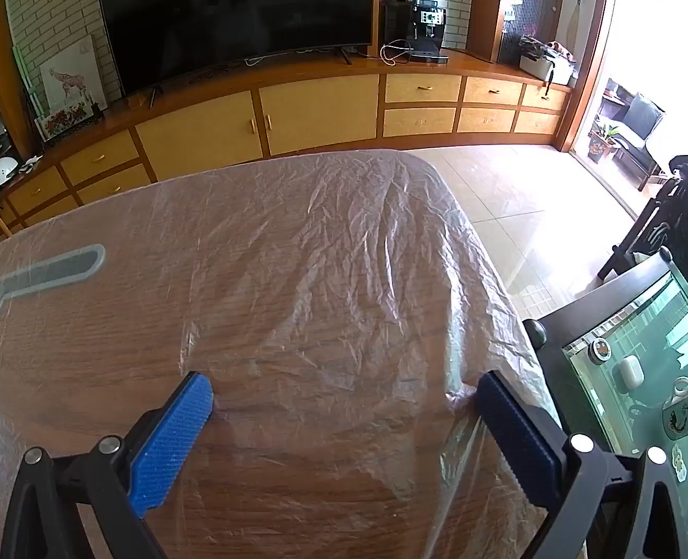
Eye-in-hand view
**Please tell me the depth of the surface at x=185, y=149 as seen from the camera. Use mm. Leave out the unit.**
1252

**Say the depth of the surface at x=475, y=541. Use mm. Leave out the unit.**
70

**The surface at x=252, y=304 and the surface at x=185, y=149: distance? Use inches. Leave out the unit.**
57

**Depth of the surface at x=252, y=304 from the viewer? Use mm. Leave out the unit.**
128

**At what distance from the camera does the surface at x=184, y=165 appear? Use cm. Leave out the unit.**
131

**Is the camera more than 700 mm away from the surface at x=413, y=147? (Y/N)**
Y

